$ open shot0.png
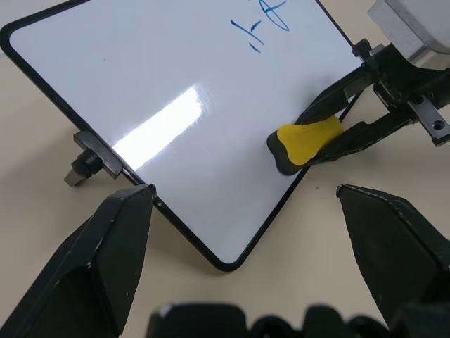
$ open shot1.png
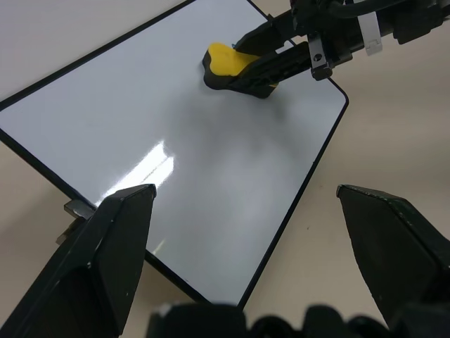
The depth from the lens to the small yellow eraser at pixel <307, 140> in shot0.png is 21 centimetres.
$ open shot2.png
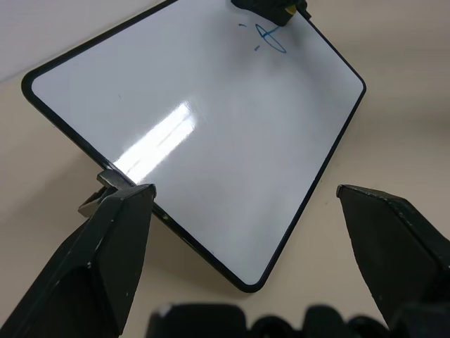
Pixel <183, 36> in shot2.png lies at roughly 21 centimetres from the camera.
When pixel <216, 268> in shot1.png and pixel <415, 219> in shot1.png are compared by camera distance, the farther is pixel <216, 268> in shot1.png.
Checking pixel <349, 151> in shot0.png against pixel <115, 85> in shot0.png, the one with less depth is pixel <115, 85> in shot0.png.
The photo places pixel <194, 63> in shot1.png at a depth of 23 centimetres.
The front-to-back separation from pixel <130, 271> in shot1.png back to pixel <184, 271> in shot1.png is 10 centimetres.
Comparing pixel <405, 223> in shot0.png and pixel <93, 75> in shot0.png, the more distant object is pixel <93, 75> in shot0.png.
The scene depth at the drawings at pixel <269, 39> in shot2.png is 26 centimetres.
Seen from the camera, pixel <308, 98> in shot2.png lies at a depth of 26 centimetres.
